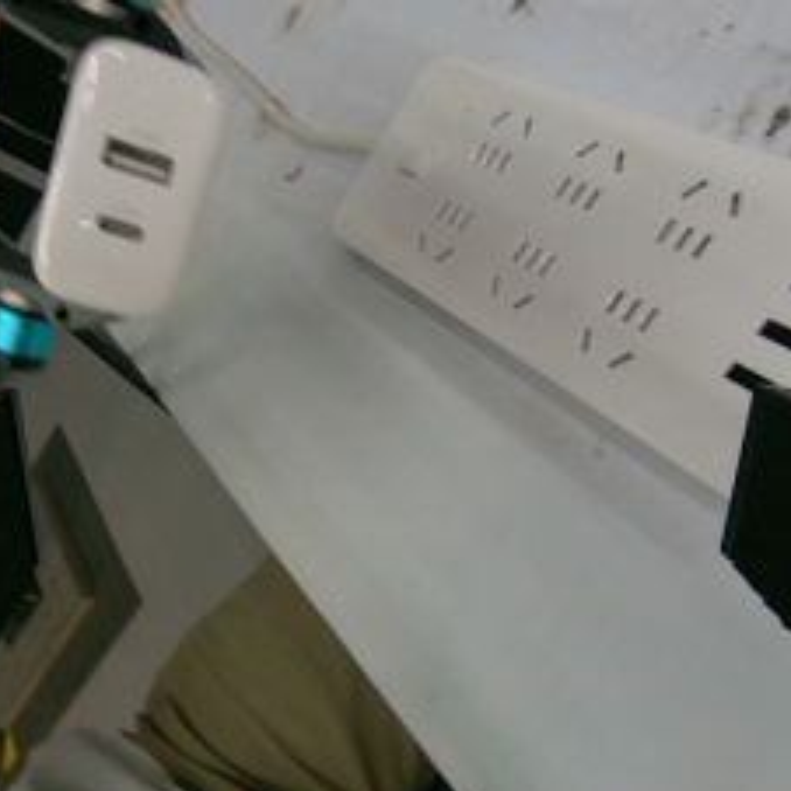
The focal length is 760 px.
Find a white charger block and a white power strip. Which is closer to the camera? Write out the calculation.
White charger block: at (141, 113), depth: about 12.8 cm
White power strip: at (684, 271), depth: about 22.1 cm
Comparison: 12.8 < 22.1
Closer to the camera: white charger block
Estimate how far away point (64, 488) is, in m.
1.915
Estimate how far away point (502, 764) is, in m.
0.250
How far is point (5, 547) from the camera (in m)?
0.093
